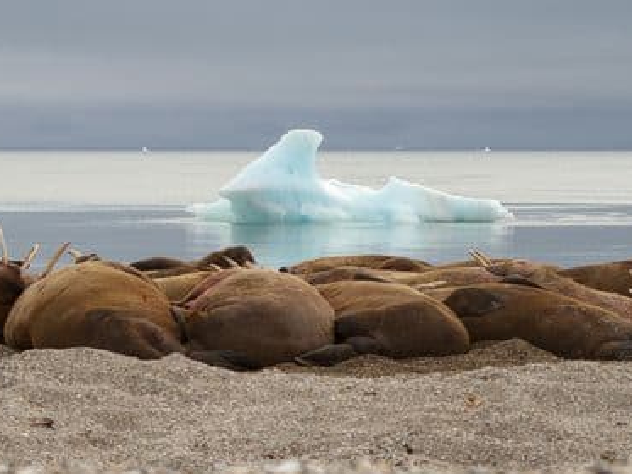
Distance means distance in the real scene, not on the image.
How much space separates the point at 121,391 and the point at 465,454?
7.97ft

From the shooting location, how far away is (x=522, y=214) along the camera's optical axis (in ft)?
119

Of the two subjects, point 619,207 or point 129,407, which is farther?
point 619,207

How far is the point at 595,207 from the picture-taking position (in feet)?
133

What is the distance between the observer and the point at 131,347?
9344 millimetres

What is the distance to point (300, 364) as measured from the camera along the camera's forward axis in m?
9.53

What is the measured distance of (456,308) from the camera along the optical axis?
33.8 feet

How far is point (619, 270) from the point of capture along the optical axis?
11.5m

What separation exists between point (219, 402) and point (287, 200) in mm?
19718

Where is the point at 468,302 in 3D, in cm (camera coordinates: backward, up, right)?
(-1033, -48, 112)

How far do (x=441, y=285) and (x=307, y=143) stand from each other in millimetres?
15331

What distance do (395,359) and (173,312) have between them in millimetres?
1596

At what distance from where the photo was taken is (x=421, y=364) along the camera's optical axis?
31.2 feet

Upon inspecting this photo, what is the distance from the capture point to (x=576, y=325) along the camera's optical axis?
9.99m

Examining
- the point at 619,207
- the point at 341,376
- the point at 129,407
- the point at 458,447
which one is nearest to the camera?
the point at 458,447

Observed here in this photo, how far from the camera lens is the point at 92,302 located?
9789mm

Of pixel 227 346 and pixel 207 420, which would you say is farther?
pixel 227 346

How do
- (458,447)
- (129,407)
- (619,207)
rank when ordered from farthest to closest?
1. (619,207)
2. (129,407)
3. (458,447)

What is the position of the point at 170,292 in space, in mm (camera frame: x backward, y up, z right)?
(-11044, -430, -1138)

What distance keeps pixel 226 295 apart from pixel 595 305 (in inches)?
111

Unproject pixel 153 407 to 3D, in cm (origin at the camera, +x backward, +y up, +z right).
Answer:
(-775, -93, -89)

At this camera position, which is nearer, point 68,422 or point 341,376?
point 68,422

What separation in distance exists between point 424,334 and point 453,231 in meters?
19.2
